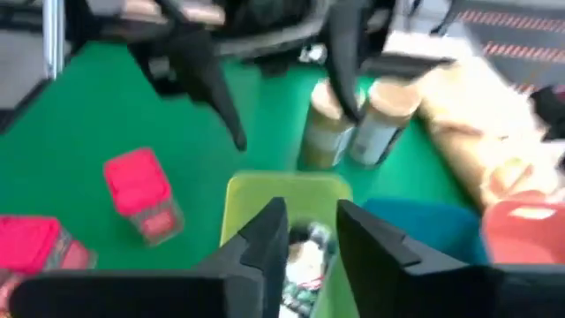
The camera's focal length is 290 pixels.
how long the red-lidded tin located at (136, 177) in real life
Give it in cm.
roughly 10.0cm

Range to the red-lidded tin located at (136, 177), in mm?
roughly 264mm

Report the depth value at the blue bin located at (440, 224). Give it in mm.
roughly 330mm

